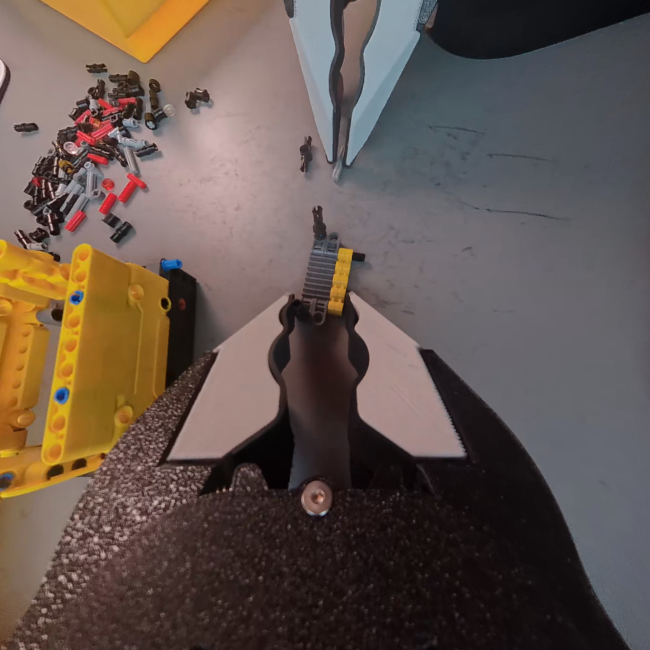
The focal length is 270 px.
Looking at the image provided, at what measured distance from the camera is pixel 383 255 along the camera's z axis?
0.159m

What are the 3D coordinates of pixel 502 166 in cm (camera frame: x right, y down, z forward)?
(10.5, -9.4, 16.1)

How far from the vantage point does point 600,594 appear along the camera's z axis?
4.40 inches

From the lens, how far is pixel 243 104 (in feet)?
0.652

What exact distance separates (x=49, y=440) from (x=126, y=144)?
21.4 centimetres

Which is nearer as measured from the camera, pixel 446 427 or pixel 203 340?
pixel 446 427

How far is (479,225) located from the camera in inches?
6.10

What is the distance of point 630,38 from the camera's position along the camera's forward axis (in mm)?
167

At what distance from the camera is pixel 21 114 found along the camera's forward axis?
0.746ft

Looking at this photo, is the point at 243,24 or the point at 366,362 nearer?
the point at 366,362

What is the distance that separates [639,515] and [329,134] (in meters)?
0.237

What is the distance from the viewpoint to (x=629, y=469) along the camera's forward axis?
120 mm

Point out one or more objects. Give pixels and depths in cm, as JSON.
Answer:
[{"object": "black block", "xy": [181, 316], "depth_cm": 15.2}, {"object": "black pin", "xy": [317, 216], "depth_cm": 14.8}, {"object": "grey table", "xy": [492, 281], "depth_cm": 14.7}, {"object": "small grey-and-yellow brick assembly", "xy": [327, 278], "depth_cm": 15.4}]

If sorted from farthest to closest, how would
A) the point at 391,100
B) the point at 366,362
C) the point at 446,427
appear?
the point at 391,100, the point at 366,362, the point at 446,427

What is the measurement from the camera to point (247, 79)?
0.667 feet

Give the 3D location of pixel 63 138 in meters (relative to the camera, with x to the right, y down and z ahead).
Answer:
(-0.196, -0.140, 0.205)

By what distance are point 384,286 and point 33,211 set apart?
0.253 meters

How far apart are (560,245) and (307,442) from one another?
0.170 metres
